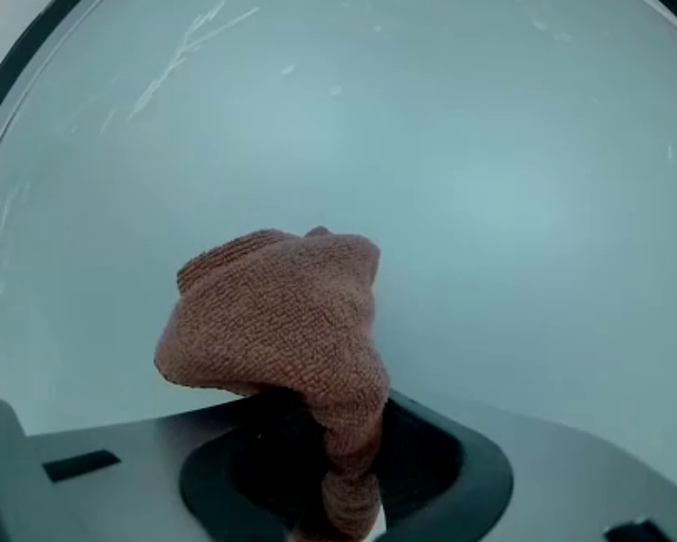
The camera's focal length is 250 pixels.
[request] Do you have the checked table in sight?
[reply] nope
[request] I'd like the distance from the camera to the spot at pixel (483, 342). [cm] Tell me briefly.
[reply] Depth: 11.9cm.
[request] So how far away from us is the cloth located at (281, 325) in this picture? [cm] Tell me briefly.
[reply] Around 7.4cm.
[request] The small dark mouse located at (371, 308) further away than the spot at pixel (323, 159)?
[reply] I can't answer that: there isn't a small dark mouse in the photo.
